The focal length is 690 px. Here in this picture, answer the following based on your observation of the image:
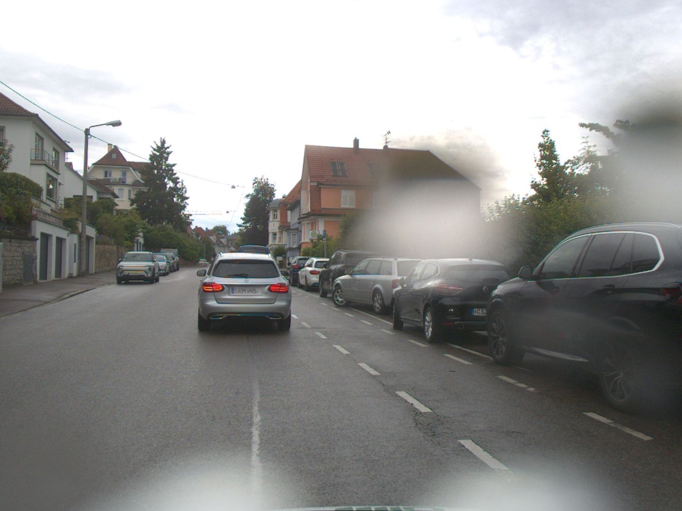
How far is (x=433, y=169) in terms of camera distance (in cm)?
7438

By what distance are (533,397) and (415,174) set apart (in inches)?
2651

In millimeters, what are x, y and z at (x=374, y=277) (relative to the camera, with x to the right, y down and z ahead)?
(900, 551, 18426)

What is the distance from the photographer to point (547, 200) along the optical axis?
55.1 feet

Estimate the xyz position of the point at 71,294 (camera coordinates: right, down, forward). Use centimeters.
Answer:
(-933, 130, 2406)

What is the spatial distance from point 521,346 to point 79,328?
29.0ft

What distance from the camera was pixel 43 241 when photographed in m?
31.1

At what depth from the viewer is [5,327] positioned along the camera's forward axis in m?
14.0

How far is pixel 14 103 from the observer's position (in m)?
53.1

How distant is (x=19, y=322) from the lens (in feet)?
47.2

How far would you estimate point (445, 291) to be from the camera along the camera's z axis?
1158 cm

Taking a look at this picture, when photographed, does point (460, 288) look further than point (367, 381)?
Yes

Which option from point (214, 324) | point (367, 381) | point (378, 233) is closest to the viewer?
point (367, 381)

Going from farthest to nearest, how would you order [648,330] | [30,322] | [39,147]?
1. [39,147]
2. [30,322]
3. [648,330]

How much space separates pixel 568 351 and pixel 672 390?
1.13m

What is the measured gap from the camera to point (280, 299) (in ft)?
40.4

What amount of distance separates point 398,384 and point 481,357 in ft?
7.40

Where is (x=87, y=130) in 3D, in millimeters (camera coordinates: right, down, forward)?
(-14597, -6852, 39900)

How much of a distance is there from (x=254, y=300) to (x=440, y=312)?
3299 millimetres

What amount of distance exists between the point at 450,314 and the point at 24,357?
6659mm

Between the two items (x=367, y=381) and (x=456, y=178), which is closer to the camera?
(x=367, y=381)

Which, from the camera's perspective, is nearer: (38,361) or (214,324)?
(38,361)

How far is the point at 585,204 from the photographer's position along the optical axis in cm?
1541
